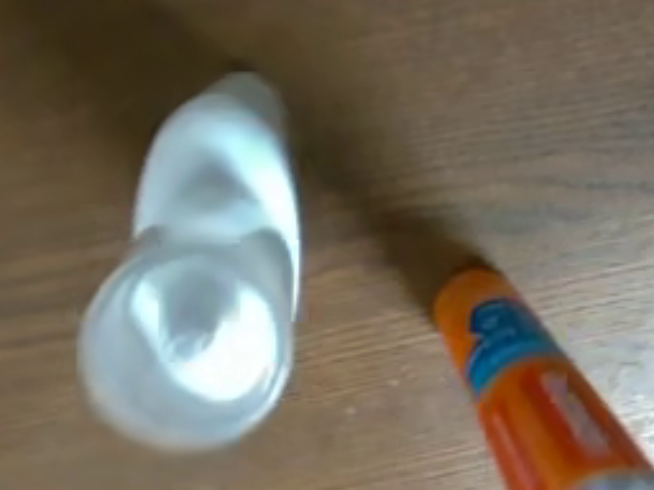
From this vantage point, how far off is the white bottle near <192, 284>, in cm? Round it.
Roughly 14 cm

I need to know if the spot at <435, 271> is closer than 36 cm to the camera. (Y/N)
Y

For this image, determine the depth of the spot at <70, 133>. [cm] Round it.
Roughly 25 cm

